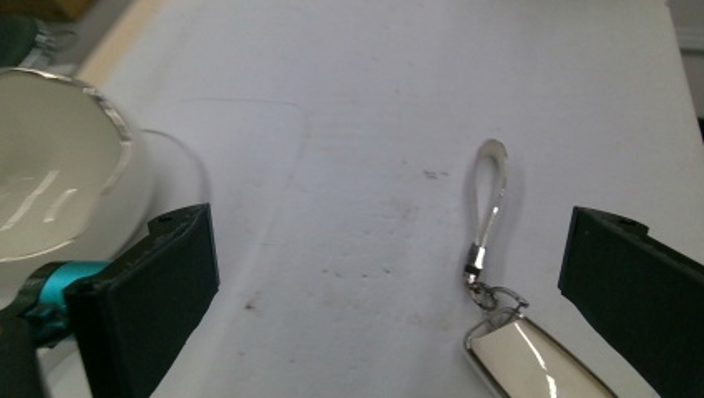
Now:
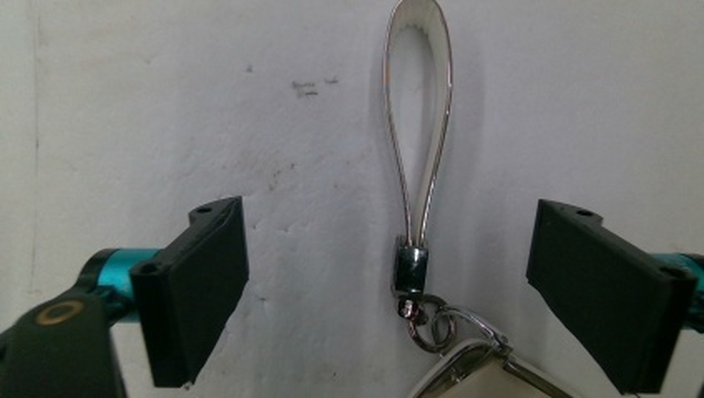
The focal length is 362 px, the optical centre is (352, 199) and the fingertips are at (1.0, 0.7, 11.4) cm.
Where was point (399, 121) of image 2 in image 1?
[477, 196]
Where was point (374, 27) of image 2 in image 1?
[470, 153]
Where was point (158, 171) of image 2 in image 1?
[346, 199]
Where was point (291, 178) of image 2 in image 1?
[415, 213]
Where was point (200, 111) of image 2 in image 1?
[374, 176]
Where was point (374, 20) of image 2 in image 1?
[470, 150]
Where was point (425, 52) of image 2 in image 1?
[495, 167]
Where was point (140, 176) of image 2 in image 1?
[336, 199]
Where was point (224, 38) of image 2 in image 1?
[394, 147]
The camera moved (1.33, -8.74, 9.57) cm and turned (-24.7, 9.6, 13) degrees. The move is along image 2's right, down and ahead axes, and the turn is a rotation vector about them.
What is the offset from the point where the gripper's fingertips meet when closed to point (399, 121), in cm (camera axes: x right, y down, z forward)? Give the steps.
In image 1: (477, 196)
Lens distortion: small
With the camera's turn undone = (477, 196) rotated by (24.7, -9.6, -13) degrees = (400, 9)
Parallax in y = 9 - 121 = -112 px
Pixels from centre = 9 - 199 = -190 px
Depth = (focal length * move down - pixels from centre * move ahead) / parallax = (362 * (-8.74) - (-190) * 9.57) / (-112) = (-3163.88 - (-1818.3)) / (-112) = -1345.58 / (-112) = 12.0 cm
Right of the camera = (x - centre x) * depth / focal length = (399 - 352) * 12.0 / 362 = 1.6 cm
Down from the camera = (y - centre y) * depth / focal length = (121 - 199) * 12.0 / 362 = -2.6 cm
Offset = (right, down, depth) - fingertips = (1.6, -2.6, 12.0) - (1.0, 0.7, 11.4) = (0.6, -3.3, 0.6) cm
Between the fingers? no
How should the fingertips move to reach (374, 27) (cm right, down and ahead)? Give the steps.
In image 1: (470, 153)
Lens distortion: small
With the camera's turn undone = (470, 153) rotated by (24.7, -9.6, -13) degrees = (386, -44)
Parallax in y = -44 - 27 = -71 px
Pixels from centre = -44 - 199 = -243 px
Depth = (focal length * move down - pixels from centre * move ahead) / parallax = (362 * (-8.74) - (-243) * 9.57) / (-71) = (-3163.88 - (-2325.51)) / (-71) = -838.37 / (-71) = 11.8 cm
Right of the camera = (x - centre x) * depth / focal length = (374 - 352) * 11.8 / 362 = 0.7 cm
Down from the camera = (y - centre y) * depth / focal length = (27 - 199) * 11.8 / 362 = -5.6 cm
Offset = (right, down, depth) - fingertips = (0.7, -5.6, 11.8) - (1.0, 0.7, 11.4) = (-0.3, -6.3, 0.4) cm
Between the fingers? no
